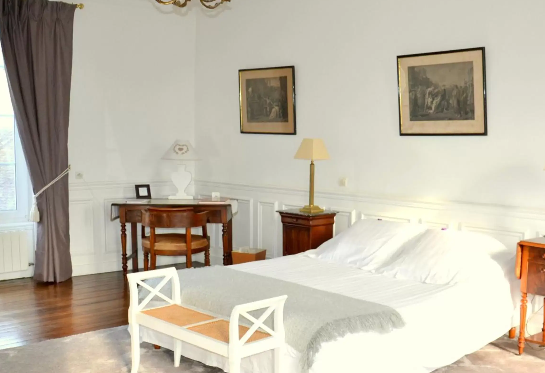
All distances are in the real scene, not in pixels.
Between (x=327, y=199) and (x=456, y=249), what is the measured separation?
5.84 feet

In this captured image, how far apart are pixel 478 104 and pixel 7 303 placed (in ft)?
13.2

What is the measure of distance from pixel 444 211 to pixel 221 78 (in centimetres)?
302

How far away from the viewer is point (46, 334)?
465 centimetres

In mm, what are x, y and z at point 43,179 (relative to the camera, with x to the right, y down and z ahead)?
(-2113, -66, 6182)

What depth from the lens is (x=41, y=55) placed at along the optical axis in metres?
6.15

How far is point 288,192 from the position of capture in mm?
6229

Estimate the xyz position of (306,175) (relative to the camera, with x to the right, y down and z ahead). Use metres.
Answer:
(0.31, -0.10, 6.07)

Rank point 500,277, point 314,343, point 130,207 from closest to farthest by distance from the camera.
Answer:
point 314,343 → point 500,277 → point 130,207

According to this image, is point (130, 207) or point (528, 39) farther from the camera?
point (130, 207)

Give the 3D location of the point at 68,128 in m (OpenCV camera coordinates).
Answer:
(-1.96, -0.55, 6.43)

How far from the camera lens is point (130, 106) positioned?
6.89 m

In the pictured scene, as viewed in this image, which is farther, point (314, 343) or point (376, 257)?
point (376, 257)

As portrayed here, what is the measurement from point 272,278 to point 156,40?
3.71 m

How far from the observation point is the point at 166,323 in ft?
11.5

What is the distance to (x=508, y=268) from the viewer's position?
4304 millimetres

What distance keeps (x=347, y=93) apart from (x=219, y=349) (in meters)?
3.07

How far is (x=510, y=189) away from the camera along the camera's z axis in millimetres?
4562

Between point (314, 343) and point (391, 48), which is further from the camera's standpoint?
point (391, 48)

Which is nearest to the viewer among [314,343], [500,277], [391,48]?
[314,343]

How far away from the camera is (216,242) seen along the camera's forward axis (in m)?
7.12

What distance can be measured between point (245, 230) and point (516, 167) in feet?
9.91

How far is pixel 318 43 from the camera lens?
19.3ft
